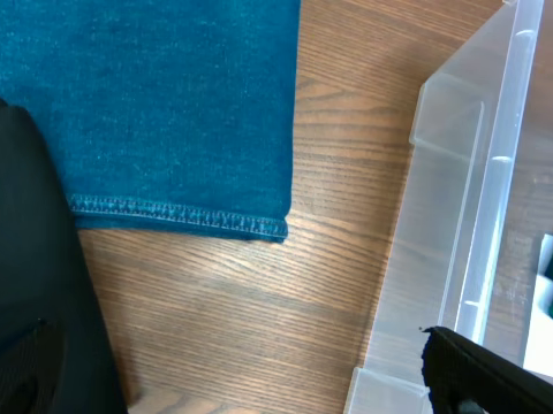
Relative to the camera, pixel (x=21, y=152) sits at a depth of 8 inches.
The z-distance from the camera to pixel (x=469, y=294) is 8 inches.
The distance from the camera to pixel (x=179, y=116) is 10 inches.
Between pixel (x=174, y=124) and pixel (x=403, y=59), the one lying at greater depth is pixel (x=403, y=59).
The range from the camera to pixel (x=386, y=197) is 13 inches.
The estimated depth of pixel (x=361, y=99) from the camera is 14 inches.
From pixel (x=21, y=152) to pixel (x=361, y=99) it is 11 inches.
